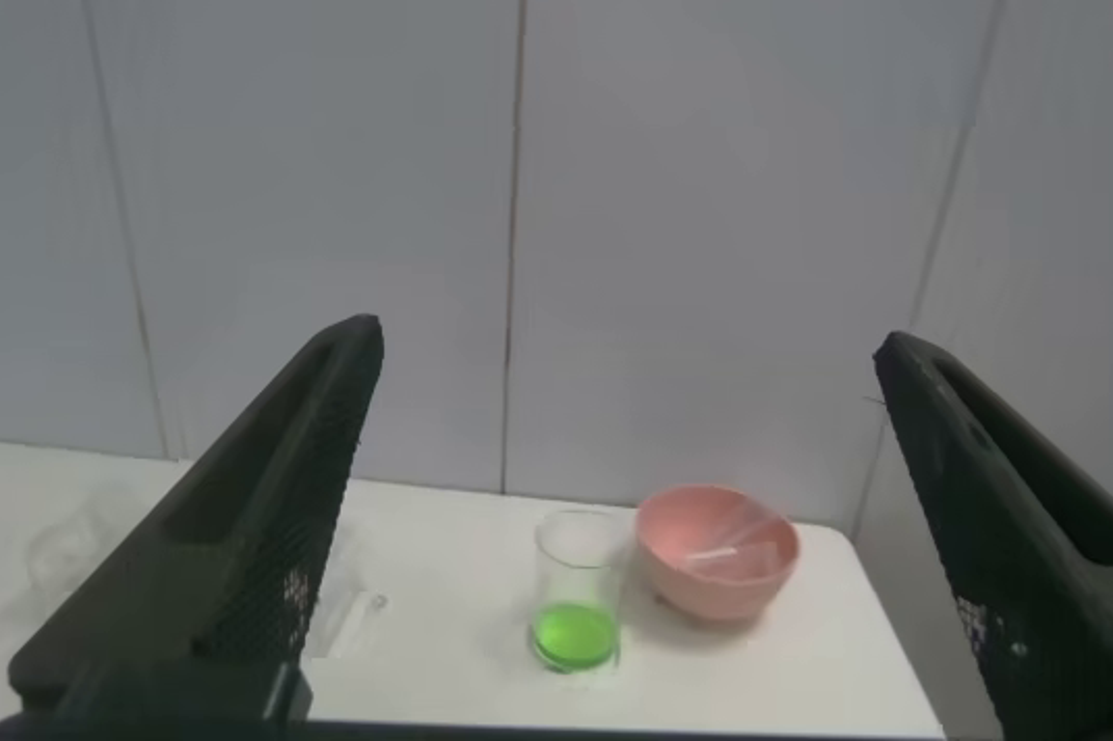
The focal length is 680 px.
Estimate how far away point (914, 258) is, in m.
0.639
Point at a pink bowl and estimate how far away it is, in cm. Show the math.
Position in the image: (682, 515)
Opposite edges: (637, 510), (779, 589)
Span in pixels = √((779 − 637)² + (589 − 510)²) = 162 px
Physical span ≈ 14.5 cm
Distance = focal length × physical span ÷ span in pixels = 680 × 14.5 ÷ 162 = 60.9 cm
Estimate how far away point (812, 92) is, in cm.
58.9
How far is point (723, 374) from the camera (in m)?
0.698
